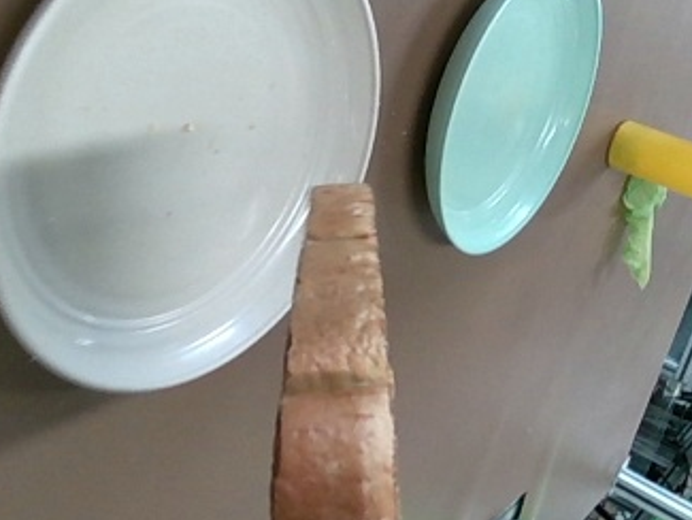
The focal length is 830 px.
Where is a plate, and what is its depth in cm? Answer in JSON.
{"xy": [194, 79], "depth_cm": 32.5}
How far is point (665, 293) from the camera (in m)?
1.301
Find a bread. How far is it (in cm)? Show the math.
Position in the image: (335, 497)
Edges: (273, 473), (394, 473)
Apparent span = 394 − 273 = 121 px
Actual span ≈ 1.8 cm
Distance from the camera = focal length × actual span ÷ apparent span = 830 × 1.8 ÷ 121 = 12.3 cm
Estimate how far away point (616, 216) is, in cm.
90.5
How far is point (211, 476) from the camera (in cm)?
45.5
